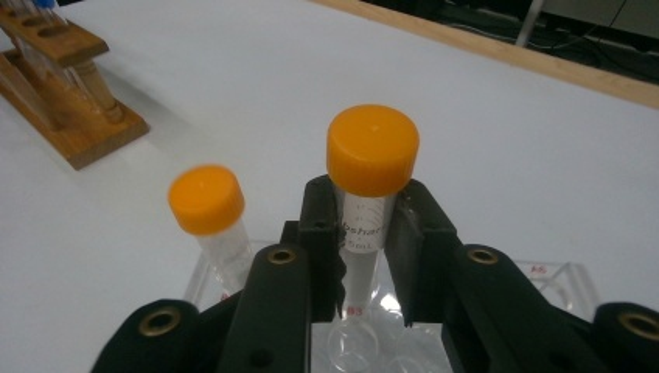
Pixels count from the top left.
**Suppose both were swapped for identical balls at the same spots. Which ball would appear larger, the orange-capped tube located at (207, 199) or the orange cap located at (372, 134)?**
the orange cap

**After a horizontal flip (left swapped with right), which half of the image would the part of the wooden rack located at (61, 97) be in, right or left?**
right

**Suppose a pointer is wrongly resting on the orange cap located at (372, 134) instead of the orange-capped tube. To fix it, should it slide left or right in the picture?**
left

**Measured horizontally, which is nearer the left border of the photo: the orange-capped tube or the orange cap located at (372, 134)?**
the orange-capped tube

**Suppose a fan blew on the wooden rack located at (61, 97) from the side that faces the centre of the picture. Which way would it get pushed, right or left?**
left

